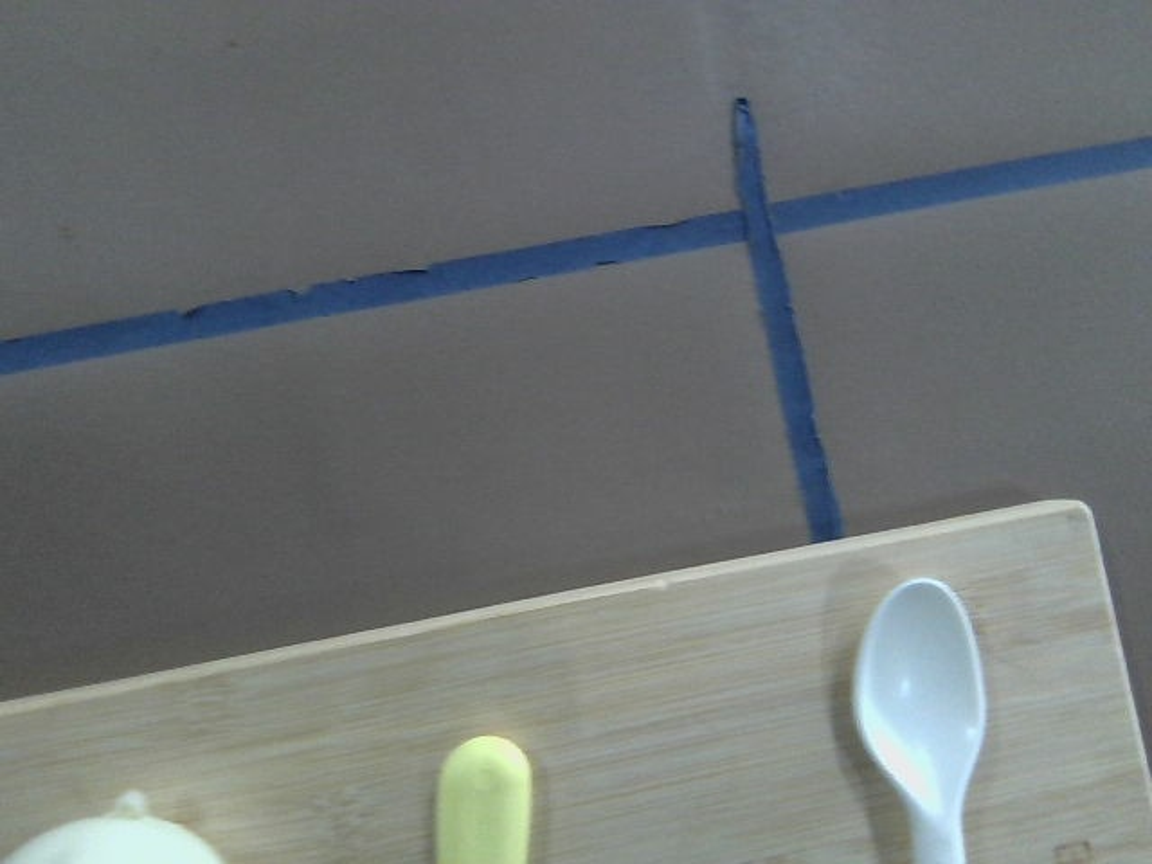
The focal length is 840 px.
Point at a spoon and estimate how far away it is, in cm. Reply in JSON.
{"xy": [918, 684], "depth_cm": 21.6}
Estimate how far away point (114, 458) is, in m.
0.230
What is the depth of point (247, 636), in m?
0.226
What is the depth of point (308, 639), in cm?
22.6
